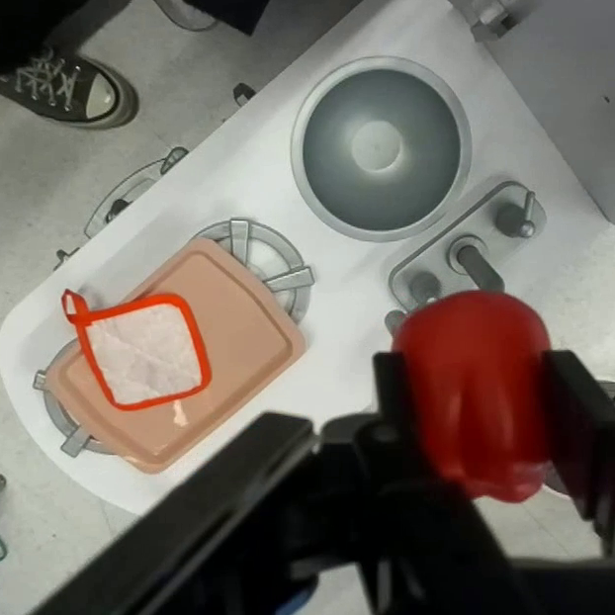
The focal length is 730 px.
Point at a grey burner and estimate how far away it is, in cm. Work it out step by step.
Location: (260, 248)
Endpoints: (221, 222), (309, 296)
Span in the image = sqrt((309 - 221)^2 + (296 - 222)^2) = 115 px
Actual span: about 10.7 cm
Distance from the camera = focal length * actual span / span in the image = 730 * 10.7 / 115 = 67.9 cm
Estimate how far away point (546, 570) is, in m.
0.097
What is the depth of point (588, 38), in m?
0.401
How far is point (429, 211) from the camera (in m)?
0.673
